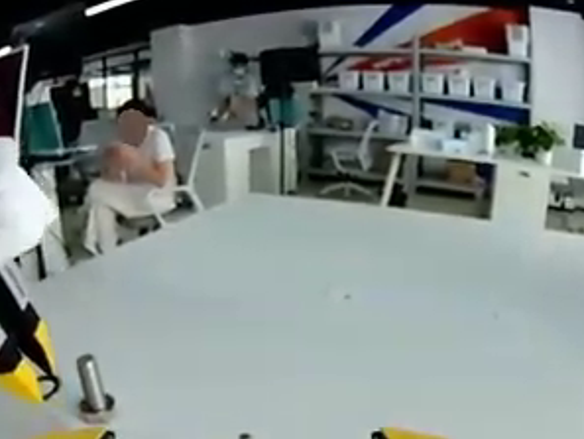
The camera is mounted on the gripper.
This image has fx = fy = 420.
Is point <307, 428> farther from the camera than point <16, 390>, or is it the other way around?
Point <307, 428>.

If I'm looking through this camera, how far away is point <457, 128>? Roughly is fine.
About 5066 millimetres.

In terms of distance from the camera, does point <374, 347> exceed point <160, 87>? (yes/no)
No.

At what distance from the camera does point <128, 144> appear? Roughly is fine.
About 2466 millimetres.

Need depth of point <468, 312> from the camera. Roughly is fine.
About 571 millimetres.

